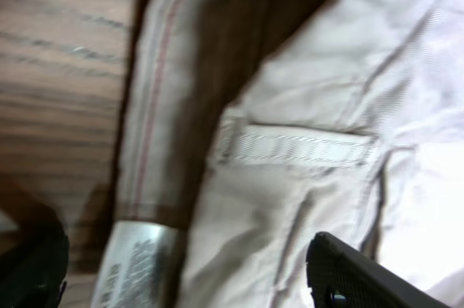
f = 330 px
Looking down the gripper's axis, how far ahead of the tips is the beige cloth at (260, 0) in centimeters? Roughly is fine. Say it as you would aloud. Four centimetres.
Please state the horizontal and vertical adjustment that aligns the gripper's axis with the beige cloth. Use centimeters. Roughly is fine. Say it as you would aloud. Right two centimetres; up six centimetres.
